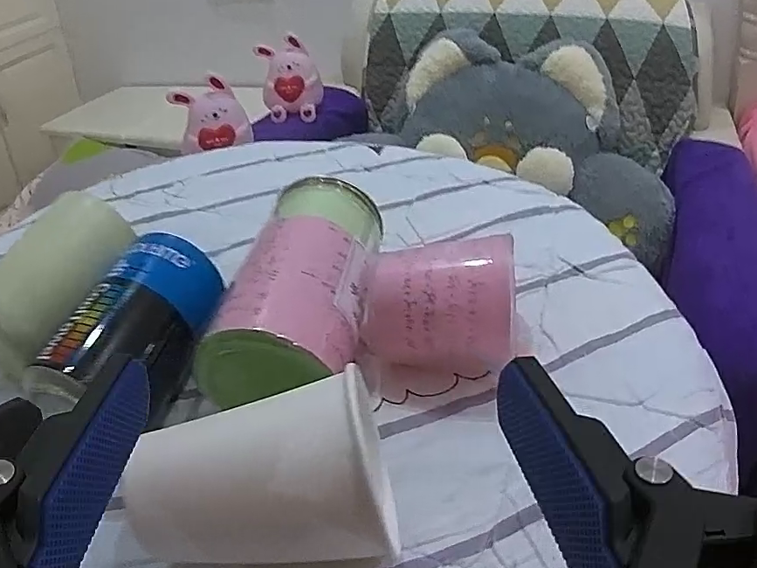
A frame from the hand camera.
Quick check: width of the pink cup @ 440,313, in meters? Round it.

Around 0.07 m, I'd say.

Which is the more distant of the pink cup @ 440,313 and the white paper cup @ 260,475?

The pink cup, I'd say.

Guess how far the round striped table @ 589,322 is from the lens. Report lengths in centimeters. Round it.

27 cm or so.

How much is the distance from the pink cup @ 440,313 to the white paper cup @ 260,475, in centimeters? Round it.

Roughly 12 cm in a straight line.

